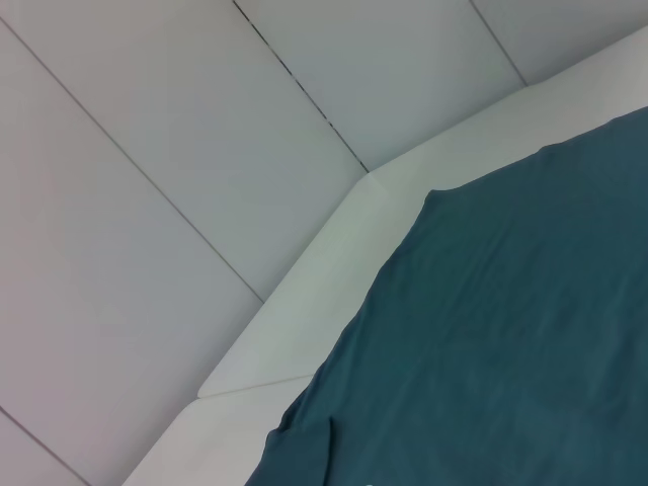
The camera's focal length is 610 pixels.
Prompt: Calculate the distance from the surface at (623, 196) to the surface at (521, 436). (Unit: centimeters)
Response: Estimated: 25.6 cm.

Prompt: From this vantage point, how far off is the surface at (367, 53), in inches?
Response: 43.9 in, roughly.

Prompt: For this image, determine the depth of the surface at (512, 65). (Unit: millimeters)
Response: That's 1010 mm.

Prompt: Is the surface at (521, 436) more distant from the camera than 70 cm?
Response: No

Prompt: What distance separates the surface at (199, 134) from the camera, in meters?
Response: 1.082 m or so.

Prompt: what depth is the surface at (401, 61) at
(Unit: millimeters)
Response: I'd say 1095 mm.

